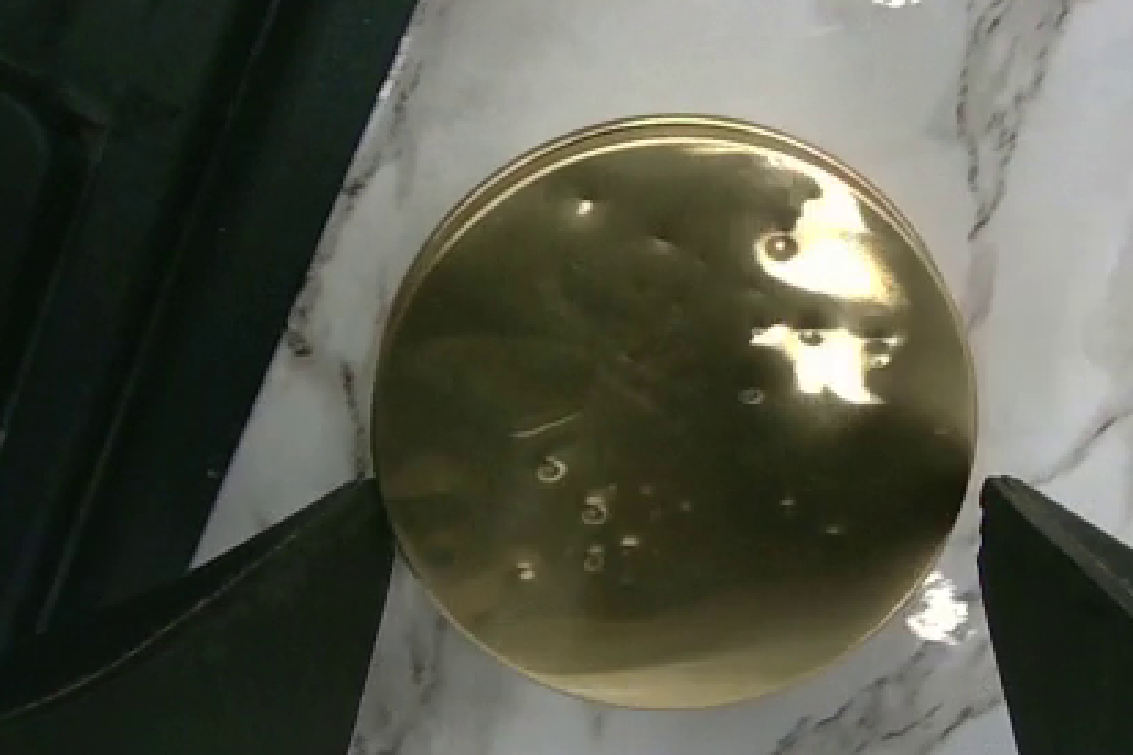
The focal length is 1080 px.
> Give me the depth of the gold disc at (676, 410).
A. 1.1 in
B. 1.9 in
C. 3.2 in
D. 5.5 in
D
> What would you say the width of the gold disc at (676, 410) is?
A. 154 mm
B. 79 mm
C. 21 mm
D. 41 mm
B
